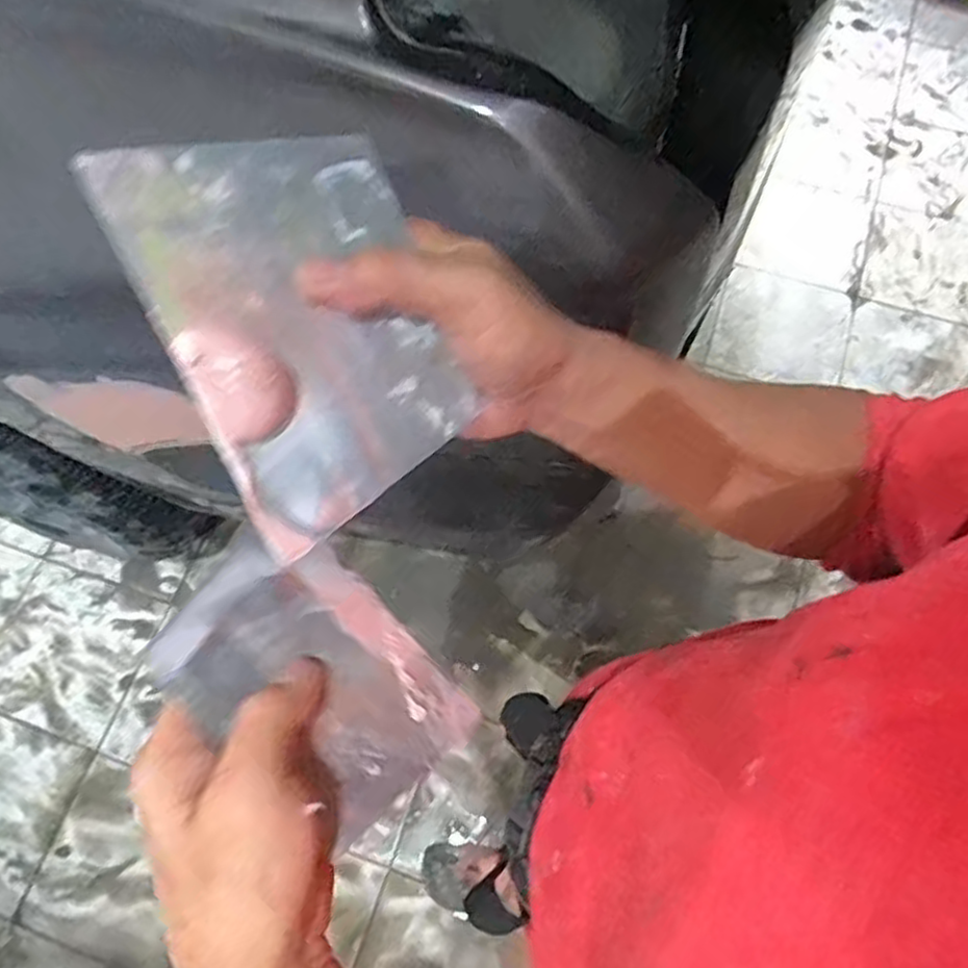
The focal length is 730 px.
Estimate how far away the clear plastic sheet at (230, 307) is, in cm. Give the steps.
Edges: (82, 153), (294, 560)
Physical span ≈ 16.5 cm
Span in the image = √((294 - 82)² + (560 - 153)²) = 459 px
Distance from the camera = focal length × physical span / span in the image = 730 × 16.5 / 459 = 26.2 cm
